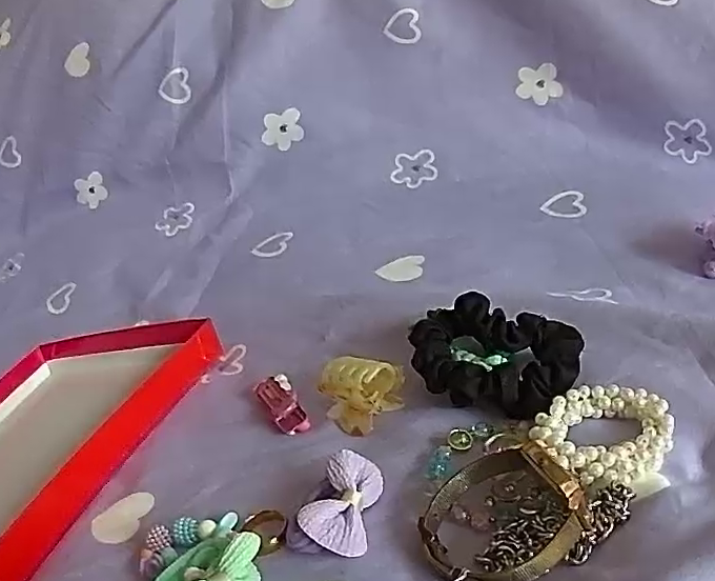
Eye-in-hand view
<question>How far is pixel 350,143 from where the picture was taken?</question>
<answer>About 0.615 m</answer>
<question>Not the pixel distance, the real one: how far is pixel 147,94 from pixel 350,143?</question>
<answer>About 0.237 m</answer>
<question>What's the straight distance from pixel 84,254 over to pixel 612,367?</question>
<answer>About 0.567 m</answer>
<question>Which is at less depth: pixel 179,436 or pixel 147,94?</question>
<answer>Pixel 179,436</answer>
